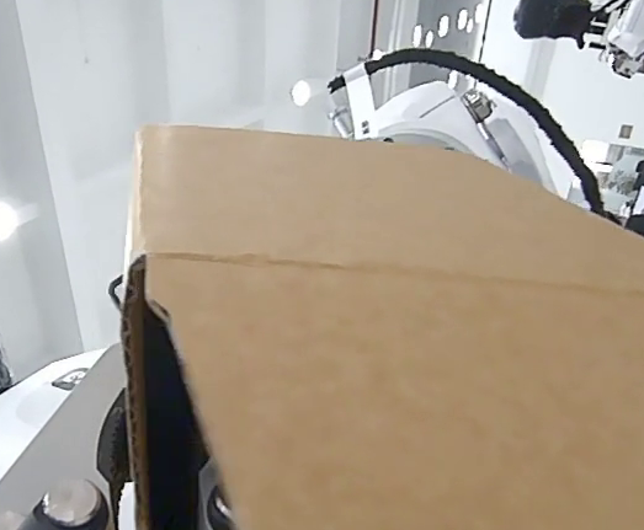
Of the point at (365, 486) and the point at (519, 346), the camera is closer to the point at (365, 486).
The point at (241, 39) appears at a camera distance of 549.2 cm.
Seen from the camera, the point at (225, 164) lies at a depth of 14.4 cm.
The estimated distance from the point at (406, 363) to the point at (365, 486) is 2.4 cm.
